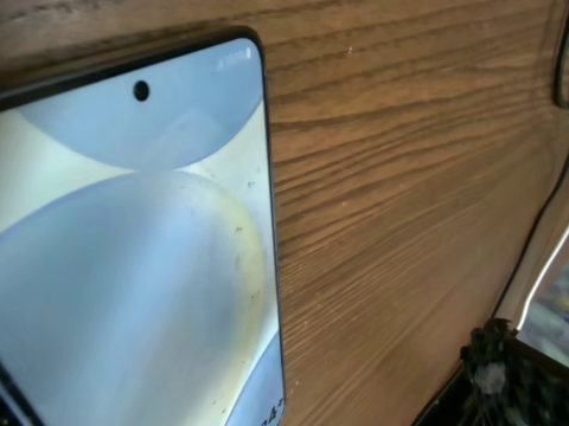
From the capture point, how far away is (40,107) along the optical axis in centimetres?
6.4

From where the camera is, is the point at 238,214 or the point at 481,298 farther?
the point at 481,298

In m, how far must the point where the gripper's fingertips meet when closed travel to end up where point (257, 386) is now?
0.062

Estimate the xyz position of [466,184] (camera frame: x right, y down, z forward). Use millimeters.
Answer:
(108, -17, 232)

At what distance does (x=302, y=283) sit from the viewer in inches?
6.02

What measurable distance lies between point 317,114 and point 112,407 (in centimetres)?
10.1

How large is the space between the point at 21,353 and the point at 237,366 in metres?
0.073

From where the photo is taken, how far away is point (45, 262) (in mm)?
73

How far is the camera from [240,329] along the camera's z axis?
0.126m

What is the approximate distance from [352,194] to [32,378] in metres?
0.117

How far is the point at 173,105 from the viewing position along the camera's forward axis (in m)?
0.082

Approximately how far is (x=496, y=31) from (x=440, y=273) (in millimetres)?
152

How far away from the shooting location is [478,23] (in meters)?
0.167

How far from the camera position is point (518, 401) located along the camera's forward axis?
7.0 centimetres

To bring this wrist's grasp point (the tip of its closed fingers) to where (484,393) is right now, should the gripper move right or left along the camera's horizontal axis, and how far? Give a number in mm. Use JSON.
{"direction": "right", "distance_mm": 47}

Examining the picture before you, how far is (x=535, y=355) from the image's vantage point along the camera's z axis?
0.243 feet

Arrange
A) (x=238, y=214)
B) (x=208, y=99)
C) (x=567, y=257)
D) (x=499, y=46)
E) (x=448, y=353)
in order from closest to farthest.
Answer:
(x=208, y=99), (x=238, y=214), (x=499, y=46), (x=448, y=353), (x=567, y=257)

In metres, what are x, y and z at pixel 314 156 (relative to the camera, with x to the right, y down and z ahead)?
(0.010, -0.019, 0.128)

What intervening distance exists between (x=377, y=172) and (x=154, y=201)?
0.099 metres

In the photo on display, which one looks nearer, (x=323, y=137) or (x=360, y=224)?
(x=323, y=137)

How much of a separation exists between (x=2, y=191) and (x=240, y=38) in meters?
0.059

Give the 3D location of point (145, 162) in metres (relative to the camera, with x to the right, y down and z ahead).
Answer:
(-0.030, -0.011, 0.082)

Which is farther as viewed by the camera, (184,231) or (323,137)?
(323,137)

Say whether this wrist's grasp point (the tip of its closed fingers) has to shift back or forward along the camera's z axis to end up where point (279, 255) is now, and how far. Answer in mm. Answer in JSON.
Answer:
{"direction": "forward", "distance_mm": 40}

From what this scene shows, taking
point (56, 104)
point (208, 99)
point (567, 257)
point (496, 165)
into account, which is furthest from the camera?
point (567, 257)

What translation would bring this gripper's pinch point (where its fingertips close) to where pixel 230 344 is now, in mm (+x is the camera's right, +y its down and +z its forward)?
(-12, 9, 30)

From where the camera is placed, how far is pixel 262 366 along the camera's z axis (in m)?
0.145
